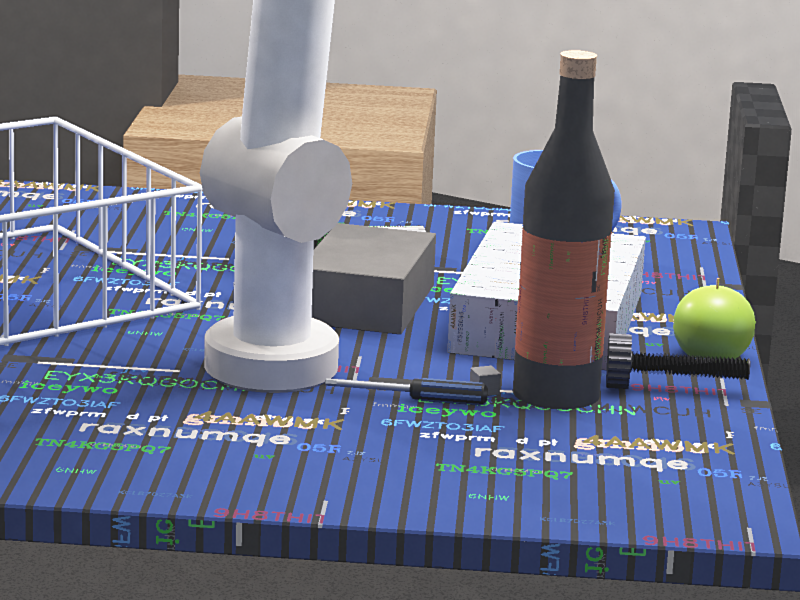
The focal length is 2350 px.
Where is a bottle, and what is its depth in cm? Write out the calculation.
Pixel: (565, 254)
Endpoints: (554, 408), (579, 51)
Size in pixels = sqrt((579 - 554)^2 + (408 - 51)^2) = 358 px
True size ≈ 30.6 cm
Distance = focal length * true size / size in pixels = 2350 * 30.6 / 358 = 200.9 cm
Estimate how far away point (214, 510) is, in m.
1.783
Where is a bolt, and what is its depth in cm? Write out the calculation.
Pixel: (661, 363)
Endpoints: (607, 360), (749, 369)
Size in pixels = sqrt((749 - 607)^2 + (369 - 360)^2) = 142 px
True size ≈ 12.5 cm
Distance = focal length * true size / size in pixels = 2350 * 12.5 / 142 = 206.9 cm
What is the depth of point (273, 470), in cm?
186.0
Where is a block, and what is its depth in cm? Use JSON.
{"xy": [487, 378], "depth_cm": 202.8}
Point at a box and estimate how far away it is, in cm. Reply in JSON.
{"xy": [371, 277], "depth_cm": 216.2}
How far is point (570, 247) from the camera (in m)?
1.964
